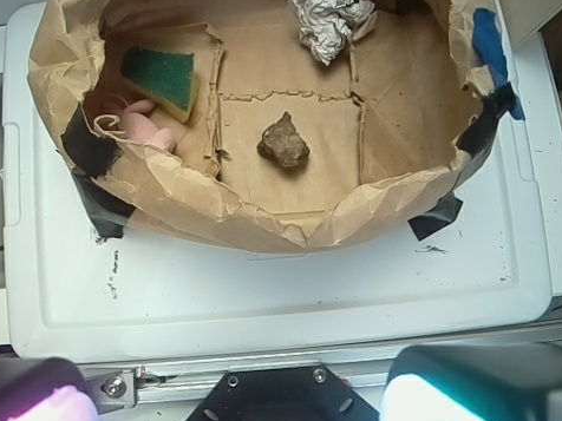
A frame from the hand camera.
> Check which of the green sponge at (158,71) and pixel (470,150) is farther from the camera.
green sponge at (158,71)
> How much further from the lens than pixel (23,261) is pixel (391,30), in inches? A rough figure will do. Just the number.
2
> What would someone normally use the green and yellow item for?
Scrubbing and washing dishes
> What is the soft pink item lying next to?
The pink item is next to the green and yellow sponge.
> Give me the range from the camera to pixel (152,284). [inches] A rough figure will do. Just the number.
11
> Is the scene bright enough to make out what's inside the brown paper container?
Yes, it's well lit
